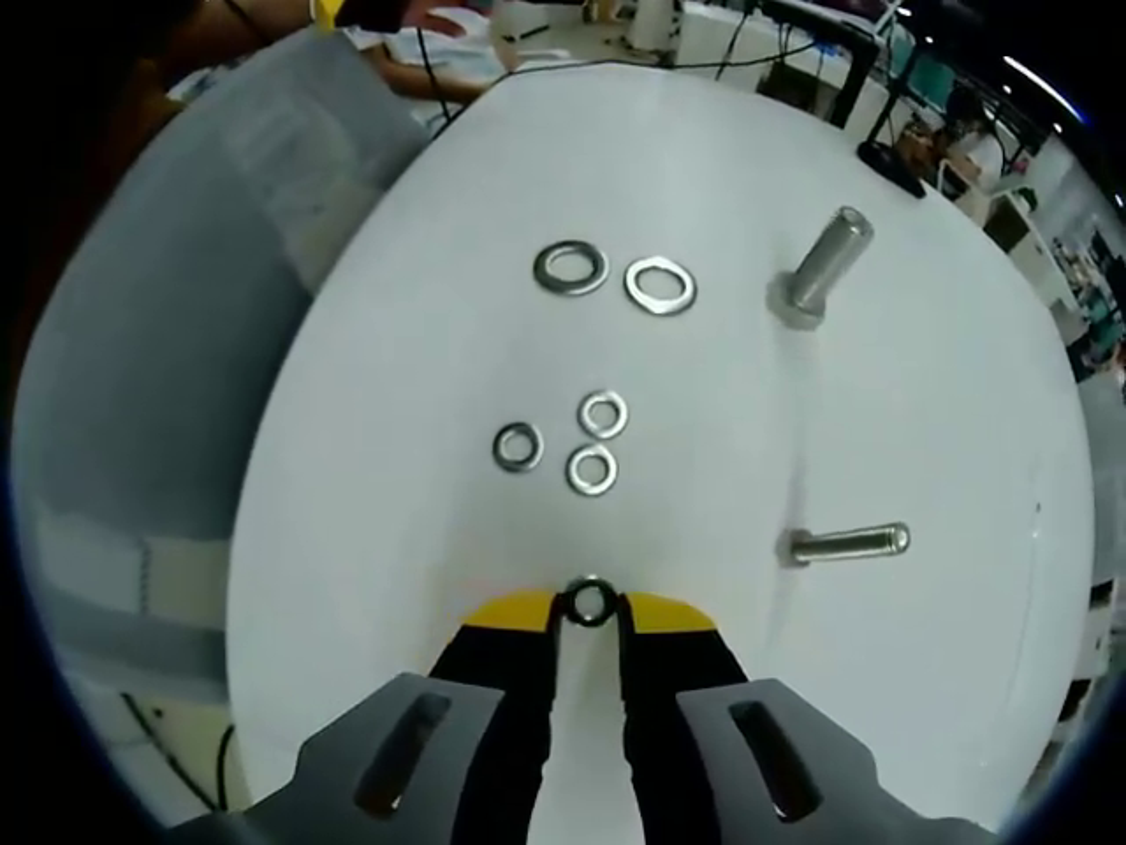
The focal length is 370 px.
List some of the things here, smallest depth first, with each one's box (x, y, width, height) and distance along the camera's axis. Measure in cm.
1. silver metal bolt: [790, 523, 121, 42]; 7.5 cm
2. silver metal bolt: [769, 206, 105, 125]; 14.6 cm

